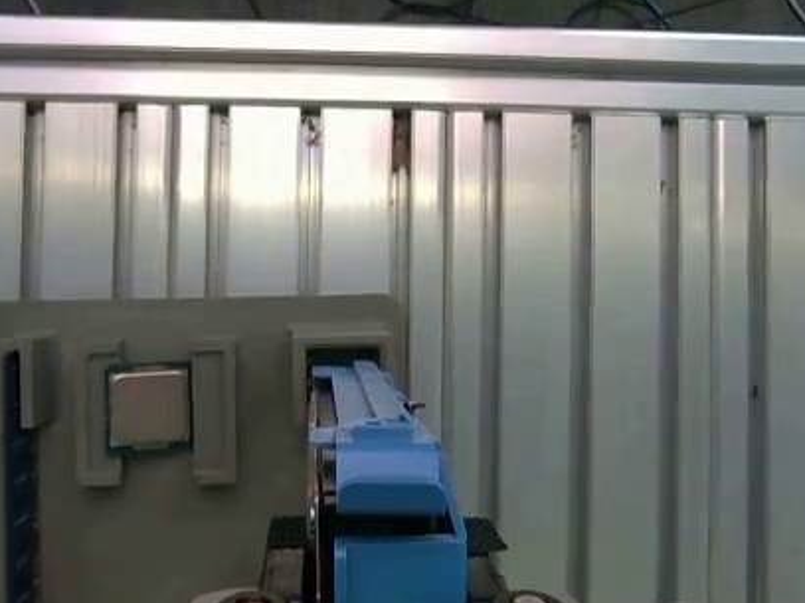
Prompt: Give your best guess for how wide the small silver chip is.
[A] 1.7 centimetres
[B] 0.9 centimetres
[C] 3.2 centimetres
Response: [C]

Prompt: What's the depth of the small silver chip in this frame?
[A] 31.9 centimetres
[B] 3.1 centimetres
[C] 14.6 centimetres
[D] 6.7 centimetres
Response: [A]

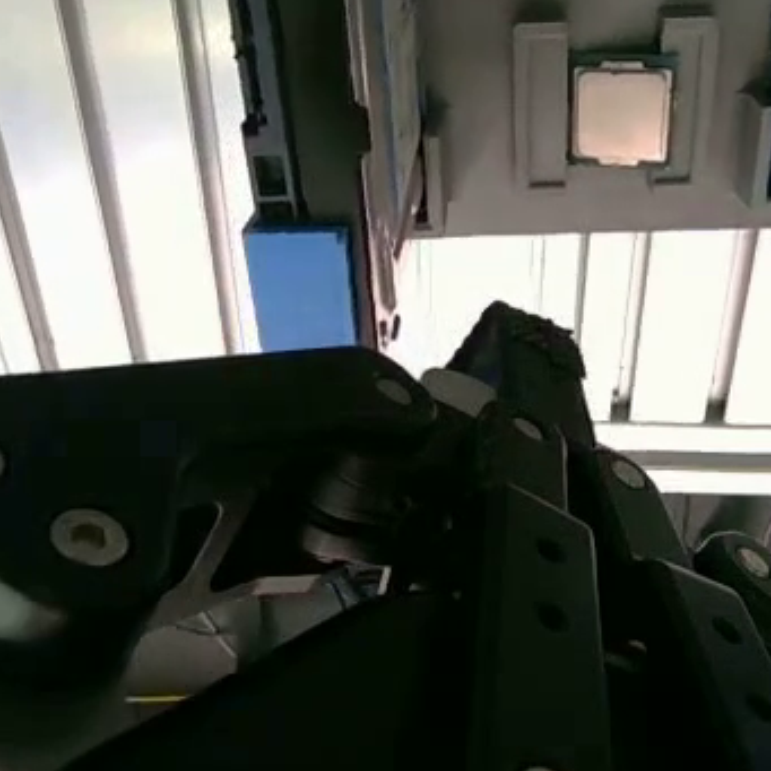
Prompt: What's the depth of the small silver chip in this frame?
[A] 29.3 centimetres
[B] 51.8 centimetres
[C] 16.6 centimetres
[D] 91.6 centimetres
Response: [A]

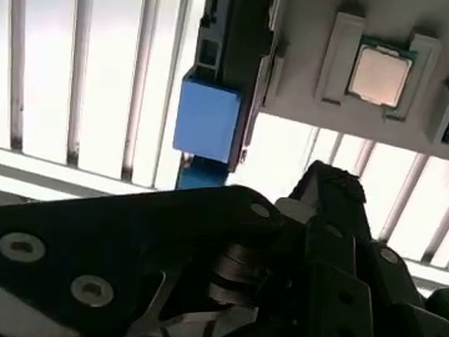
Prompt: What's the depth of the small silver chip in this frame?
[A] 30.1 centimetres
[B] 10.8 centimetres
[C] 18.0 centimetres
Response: [A]

